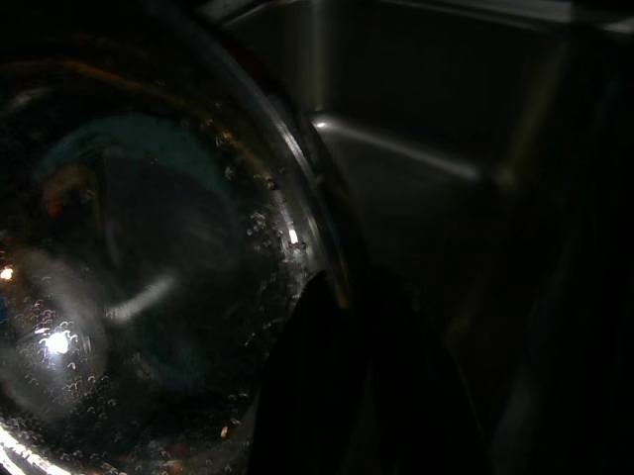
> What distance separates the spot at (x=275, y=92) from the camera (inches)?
3.1
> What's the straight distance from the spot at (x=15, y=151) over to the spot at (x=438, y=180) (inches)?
17.2
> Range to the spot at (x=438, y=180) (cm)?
49.3
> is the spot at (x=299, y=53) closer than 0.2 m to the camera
No
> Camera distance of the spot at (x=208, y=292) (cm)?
12.9
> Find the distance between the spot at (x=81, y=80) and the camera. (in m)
0.122
